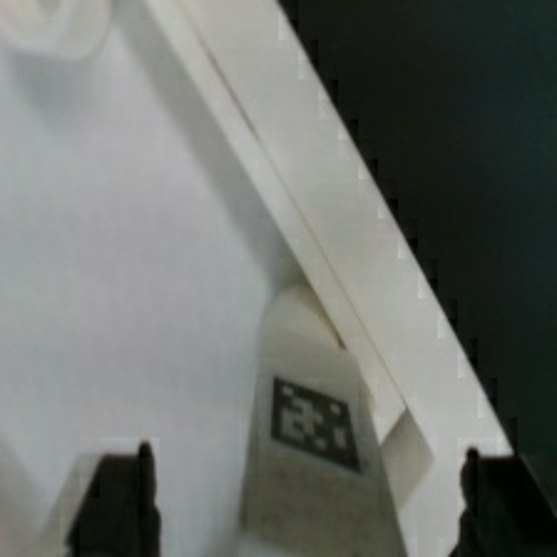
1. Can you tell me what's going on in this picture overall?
A pale grey object with a printed black-and-white square marker sits on a white surface, up against a white wall that runs diagonally through the view. Two dark gripper fingers show at the bottom, one on each side of the object. The area beyond the wall is very dark, and part of another white object shows in the top left corner.
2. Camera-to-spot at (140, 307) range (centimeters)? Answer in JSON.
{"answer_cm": 15.5}
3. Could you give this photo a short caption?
Tagged pale object beside a white wall
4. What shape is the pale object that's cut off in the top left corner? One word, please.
Ring
